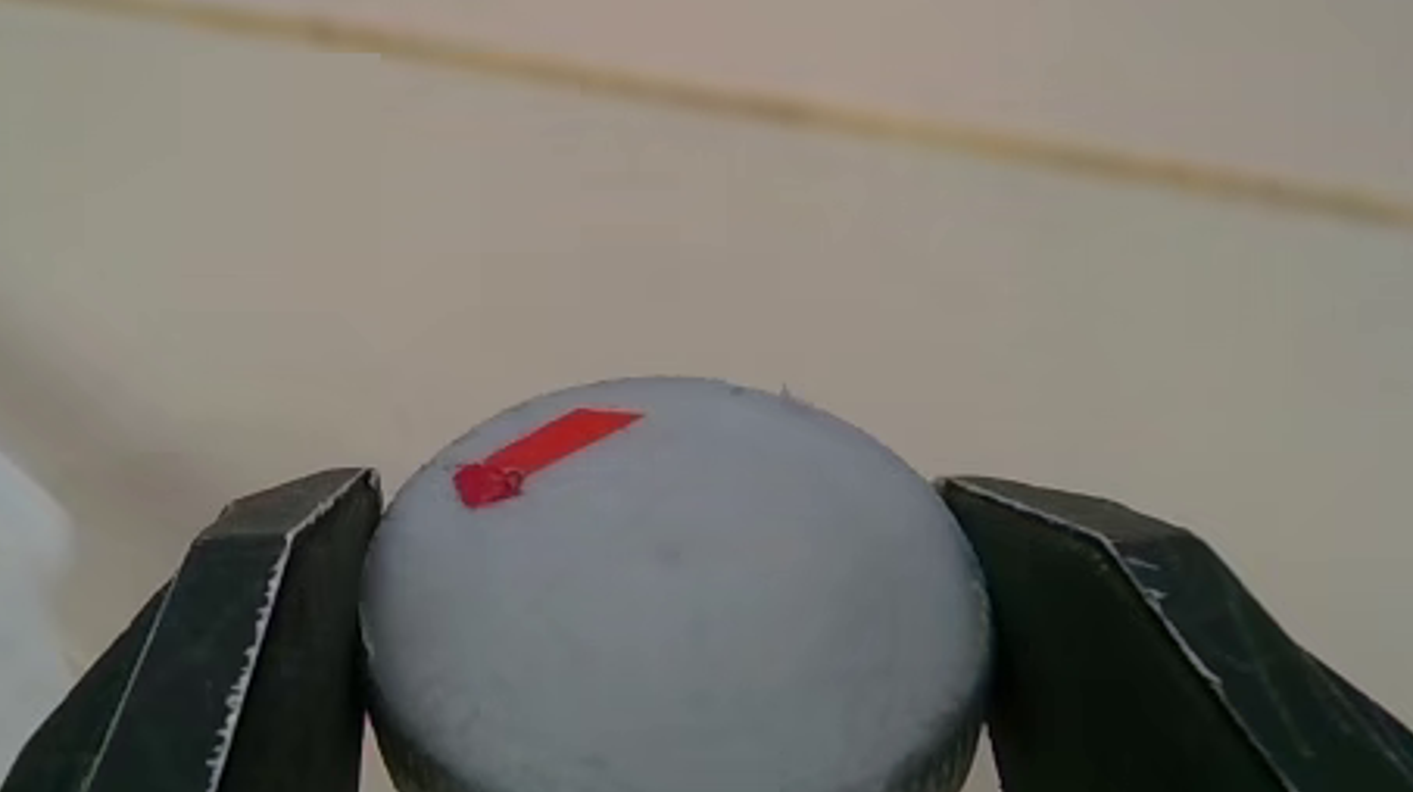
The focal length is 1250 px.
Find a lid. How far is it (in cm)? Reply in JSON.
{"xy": [672, 640], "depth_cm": 8.3}
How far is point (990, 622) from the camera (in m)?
0.090
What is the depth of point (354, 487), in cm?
9.5
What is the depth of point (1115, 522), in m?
0.083
